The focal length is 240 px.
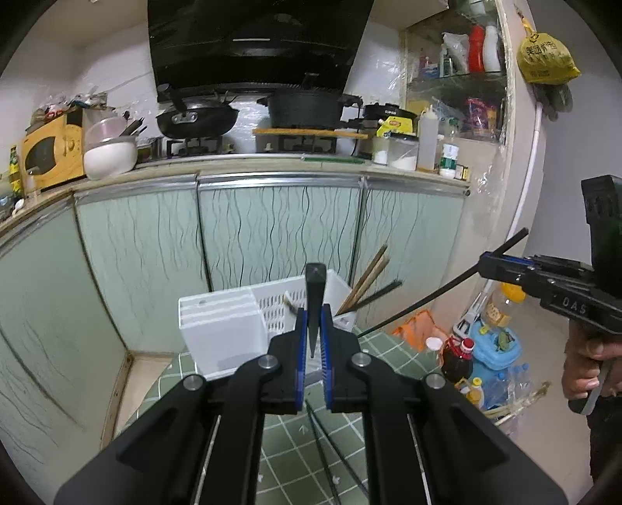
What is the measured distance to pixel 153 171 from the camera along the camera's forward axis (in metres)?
0.50

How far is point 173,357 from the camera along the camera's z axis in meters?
0.80

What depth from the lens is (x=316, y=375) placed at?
377 mm

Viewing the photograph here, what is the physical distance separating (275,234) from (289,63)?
30.95 inches

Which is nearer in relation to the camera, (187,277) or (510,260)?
(510,260)

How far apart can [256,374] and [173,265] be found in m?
0.68

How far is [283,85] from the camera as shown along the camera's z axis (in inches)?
35.13

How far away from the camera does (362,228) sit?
27.25 inches

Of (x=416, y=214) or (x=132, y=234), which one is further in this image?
(x=416, y=214)

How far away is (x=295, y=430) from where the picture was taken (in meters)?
0.30

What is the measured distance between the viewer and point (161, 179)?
512mm

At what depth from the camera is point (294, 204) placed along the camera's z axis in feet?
2.07

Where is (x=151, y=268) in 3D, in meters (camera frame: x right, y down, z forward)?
(-0.490, 0.031, 0.613)

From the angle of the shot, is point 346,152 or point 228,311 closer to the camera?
point 228,311

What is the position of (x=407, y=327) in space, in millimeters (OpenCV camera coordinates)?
(335, 242, 757)

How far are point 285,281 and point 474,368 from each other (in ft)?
2.66

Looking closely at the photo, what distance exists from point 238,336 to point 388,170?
59.6 cm

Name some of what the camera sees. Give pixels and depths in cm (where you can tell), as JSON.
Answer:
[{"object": "white utensil holder", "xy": [233, 326], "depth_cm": 27.6}, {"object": "green-tiled worktop", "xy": [295, 439], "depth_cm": 28.8}, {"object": "cabinet doors", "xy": [271, 232], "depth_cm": 65.6}, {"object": "black chopstick", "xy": [314, 303]}]
